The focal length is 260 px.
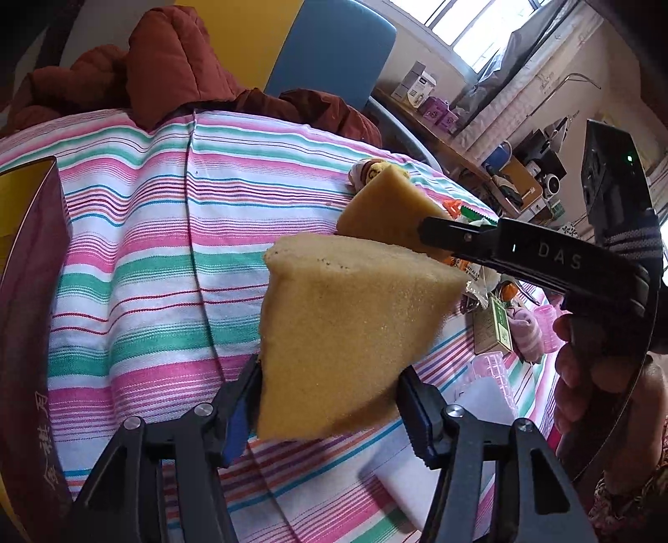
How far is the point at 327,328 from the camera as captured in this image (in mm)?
84

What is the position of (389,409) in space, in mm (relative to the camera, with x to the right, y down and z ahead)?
(28, 52, 104)

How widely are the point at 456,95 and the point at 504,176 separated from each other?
0.78 metres

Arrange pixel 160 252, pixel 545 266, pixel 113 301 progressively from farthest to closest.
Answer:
pixel 160 252 → pixel 113 301 → pixel 545 266

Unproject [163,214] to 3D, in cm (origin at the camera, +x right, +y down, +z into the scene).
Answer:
(-10.4, -4.9, 13.4)

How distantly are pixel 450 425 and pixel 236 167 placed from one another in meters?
0.23

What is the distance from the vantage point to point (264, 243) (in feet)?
0.54

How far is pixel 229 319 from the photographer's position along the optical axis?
125 millimetres

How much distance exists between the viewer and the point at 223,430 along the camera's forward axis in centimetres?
6.7

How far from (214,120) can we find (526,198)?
87.31 inches

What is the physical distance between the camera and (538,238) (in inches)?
2.92

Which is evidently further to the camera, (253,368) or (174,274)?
(174,274)

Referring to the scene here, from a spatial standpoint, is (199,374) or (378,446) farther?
(378,446)

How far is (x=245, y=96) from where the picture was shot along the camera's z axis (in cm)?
30.1

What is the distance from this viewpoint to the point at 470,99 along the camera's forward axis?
1007 mm

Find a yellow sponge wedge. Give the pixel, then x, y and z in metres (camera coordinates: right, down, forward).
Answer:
(347, 334), at (0.007, 0.015, 0.086)

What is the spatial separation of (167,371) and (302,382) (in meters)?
0.06

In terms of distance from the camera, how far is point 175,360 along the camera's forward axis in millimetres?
100
